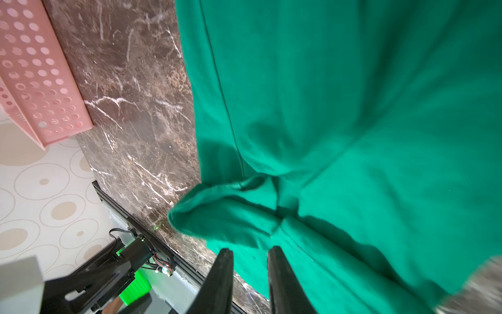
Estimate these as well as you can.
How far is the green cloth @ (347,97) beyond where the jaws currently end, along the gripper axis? 4.1 cm
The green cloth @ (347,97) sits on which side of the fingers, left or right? right
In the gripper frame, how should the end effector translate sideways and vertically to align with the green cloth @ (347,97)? right: 5.4 cm; up: 7.1 cm
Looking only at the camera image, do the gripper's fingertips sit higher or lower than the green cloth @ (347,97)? lower
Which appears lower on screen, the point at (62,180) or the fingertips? the fingertips
